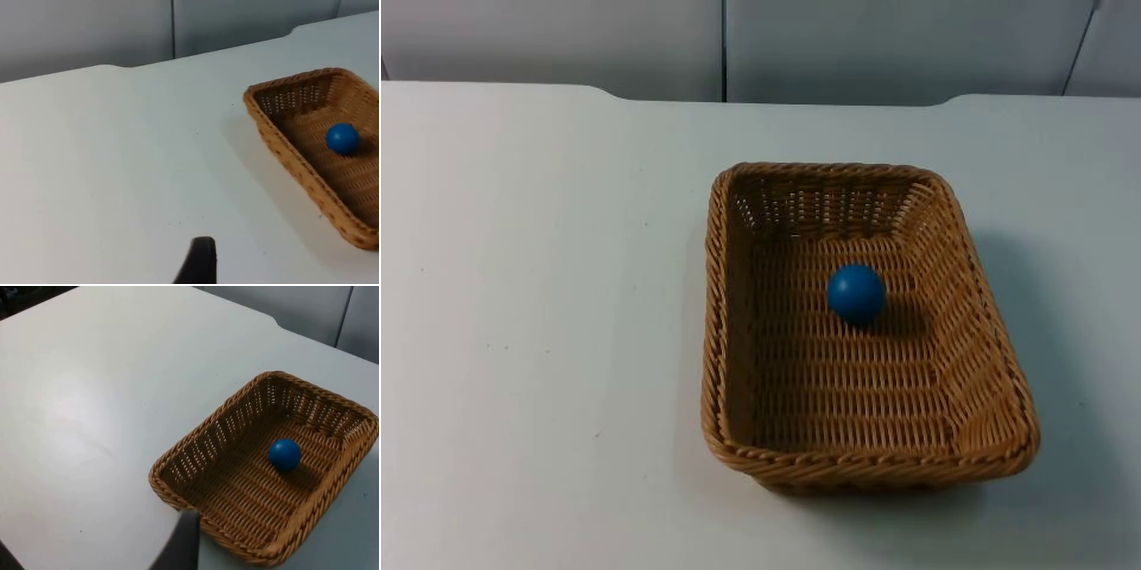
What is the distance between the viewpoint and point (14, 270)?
483 millimetres

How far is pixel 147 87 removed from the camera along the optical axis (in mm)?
754

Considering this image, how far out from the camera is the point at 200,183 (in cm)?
58.2

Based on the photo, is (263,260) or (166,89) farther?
(166,89)

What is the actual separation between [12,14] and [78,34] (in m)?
0.116

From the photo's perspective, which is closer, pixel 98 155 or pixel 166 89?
pixel 98 155

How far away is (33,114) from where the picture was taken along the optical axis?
27.41 inches

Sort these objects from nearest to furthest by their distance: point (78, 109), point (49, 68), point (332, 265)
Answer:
1. point (332, 265)
2. point (78, 109)
3. point (49, 68)

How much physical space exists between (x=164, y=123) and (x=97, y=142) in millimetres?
111

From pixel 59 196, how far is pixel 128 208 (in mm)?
95

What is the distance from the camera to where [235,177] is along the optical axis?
59.0 cm

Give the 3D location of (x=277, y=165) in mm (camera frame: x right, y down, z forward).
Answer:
(127, 34, 608)

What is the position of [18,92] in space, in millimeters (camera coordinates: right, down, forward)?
(-295, -85, 740)

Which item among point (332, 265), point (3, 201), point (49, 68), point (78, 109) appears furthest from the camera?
point (49, 68)

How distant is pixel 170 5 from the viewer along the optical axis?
821mm

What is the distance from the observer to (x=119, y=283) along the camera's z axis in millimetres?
469

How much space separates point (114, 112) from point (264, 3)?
421 mm

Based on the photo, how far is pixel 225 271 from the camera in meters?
0.479

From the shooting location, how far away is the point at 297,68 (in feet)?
2.641

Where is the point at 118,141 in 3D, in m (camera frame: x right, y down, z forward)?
(-0.109, -0.002, 0.647)

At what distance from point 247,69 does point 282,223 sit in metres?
0.365

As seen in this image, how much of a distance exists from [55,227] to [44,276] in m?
0.067

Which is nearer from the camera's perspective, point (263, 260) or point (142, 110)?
point (263, 260)
